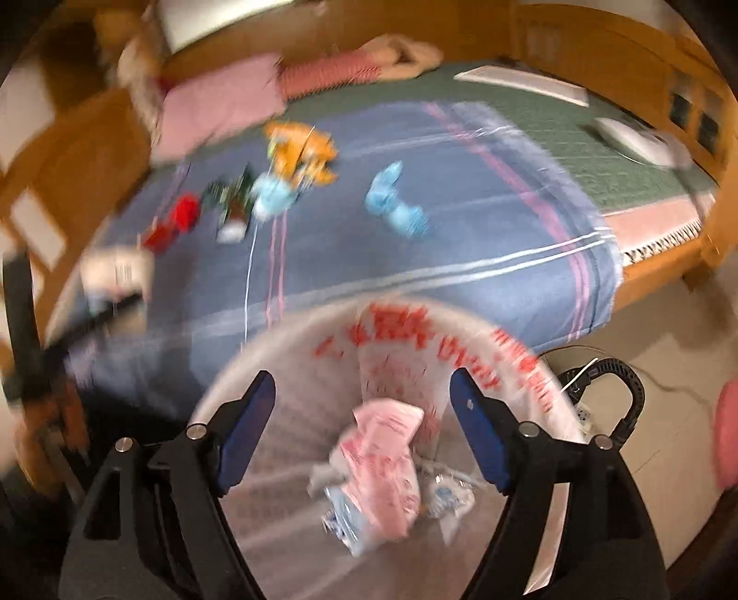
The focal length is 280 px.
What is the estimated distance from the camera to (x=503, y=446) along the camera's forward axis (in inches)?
2.71

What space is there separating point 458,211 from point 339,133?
37.5 centimetres

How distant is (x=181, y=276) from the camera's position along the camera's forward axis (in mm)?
351

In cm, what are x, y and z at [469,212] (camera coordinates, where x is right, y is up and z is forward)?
(12.6, 10.7, 31.5)

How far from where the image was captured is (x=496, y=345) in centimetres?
15.6

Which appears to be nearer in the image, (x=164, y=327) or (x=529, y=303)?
(x=529, y=303)

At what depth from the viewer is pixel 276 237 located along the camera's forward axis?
352mm

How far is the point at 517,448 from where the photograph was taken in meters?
0.07

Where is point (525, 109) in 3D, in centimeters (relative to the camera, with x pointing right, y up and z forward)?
(42.2, 50.5, 53.4)

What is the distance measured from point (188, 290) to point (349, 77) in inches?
40.86

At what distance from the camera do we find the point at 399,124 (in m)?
0.51

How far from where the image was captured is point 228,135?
30.24 inches

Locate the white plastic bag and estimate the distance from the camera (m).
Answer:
[461,350], 0.181 m

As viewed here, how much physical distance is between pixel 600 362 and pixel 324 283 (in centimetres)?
39.2

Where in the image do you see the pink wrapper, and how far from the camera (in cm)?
(380, 466), 23.6 cm

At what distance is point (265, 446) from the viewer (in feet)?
0.79

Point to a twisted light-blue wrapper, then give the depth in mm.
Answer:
(396, 207), 306 mm

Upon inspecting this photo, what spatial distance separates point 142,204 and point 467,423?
91.3 cm

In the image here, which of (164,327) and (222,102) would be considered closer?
(164,327)

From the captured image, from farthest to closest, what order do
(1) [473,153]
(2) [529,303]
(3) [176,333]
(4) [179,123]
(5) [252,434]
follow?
(4) [179,123]
(1) [473,153]
(3) [176,333]
(2) [529,303]
(5) [252,434]
